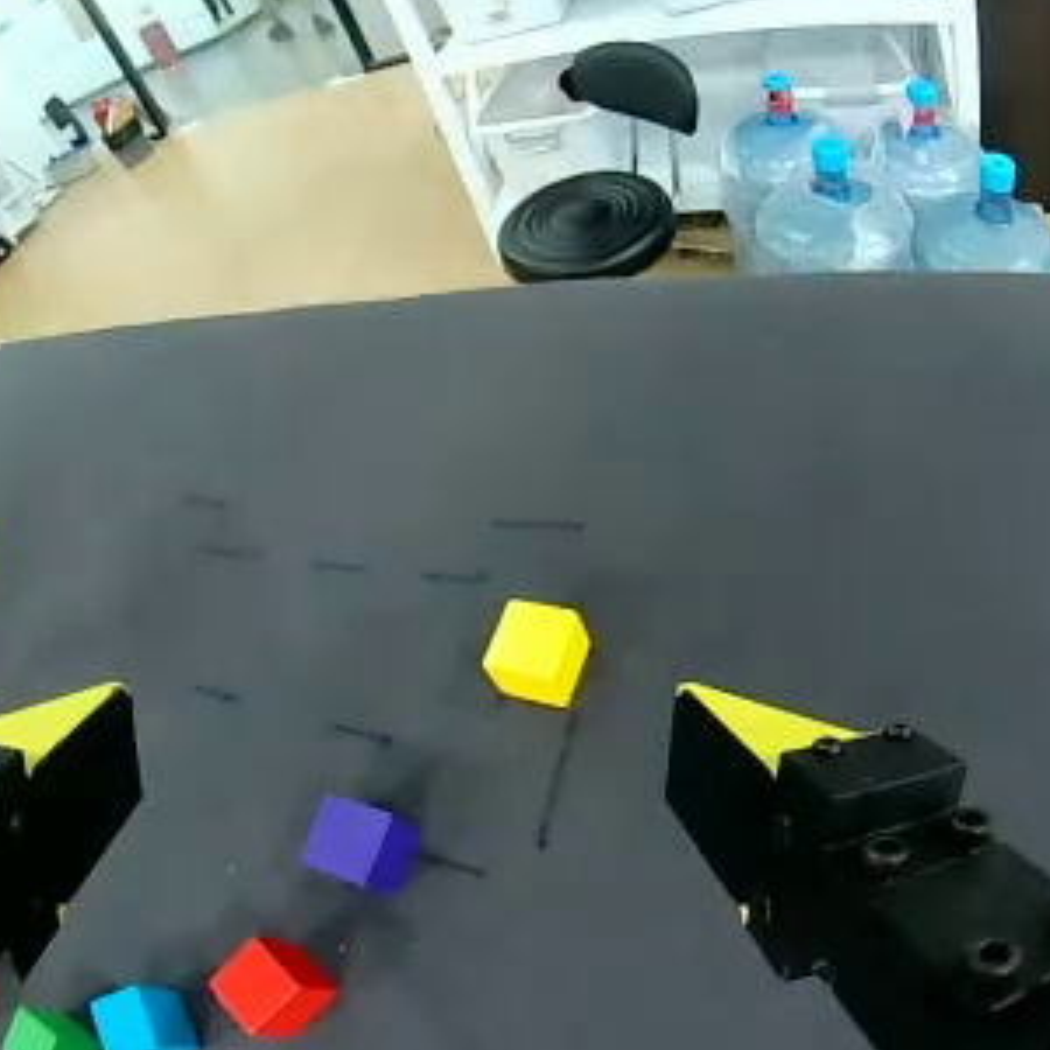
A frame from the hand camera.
Prompt: Viewed in portrait after a clockwise quarter-turn, does the dark purple cube at pixel (362,845) lie toward the top or bottom?
Response: top

Prompt: In a left-right mirrored copy of this photo, which side shows the blue cube at pixel (145,1030), right or left?
Response: right

Prompt: Taking the top-left corner as the origin, which would have the minimum y pixel coordinate, the yellow cube at pixel (540,645) or the blue cube at pixel (145,1030)?
Response: the yellow cube

Prompt: Suppose the dark purple cube at pixel (362,845) is pushed on its right side, camera view. Does it slide toward the blue cube at pixel (145,1030)?
Response: yes

Prompt: When a scanner sweeps this picture from top to bottom, does it reach the yellow cube at pixel (540,645) earlier than the blue cube at pixel (145,1030)?
Response: yes

